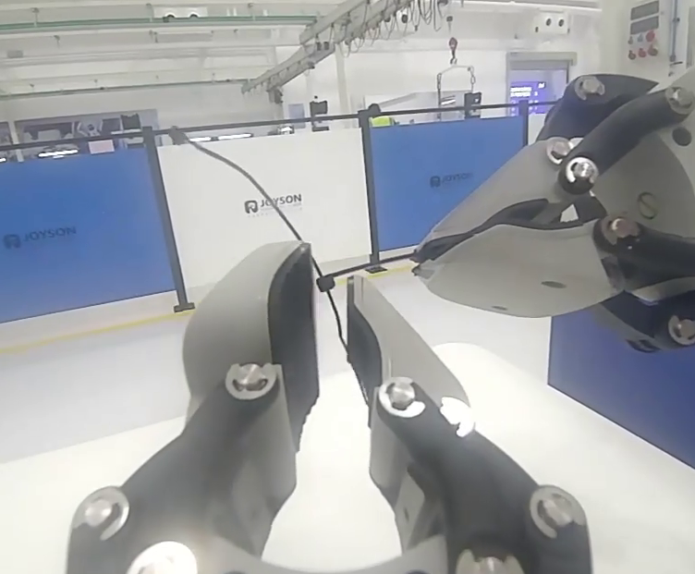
Of the spot at pixel (443, 26) and the spot at pixel (229, 346), which has the smaller depth?
A. the spot at pixel (229, 346)
B. the spot at pixel (443, 26)
-> A
Note to self: check how much farther the spot at pixel (323, 81) is from the camera than the spot at pixel (456, 511).
A. 58.7 feet
B. 31.8 feet
C. 108.3 feet
D. 17.2 feet
-> D
Is it the case that the spot at pixel (686, 537) lies farther from the camera than the spot at pixel (267, 90)?
A. No
B. Yes
-> A
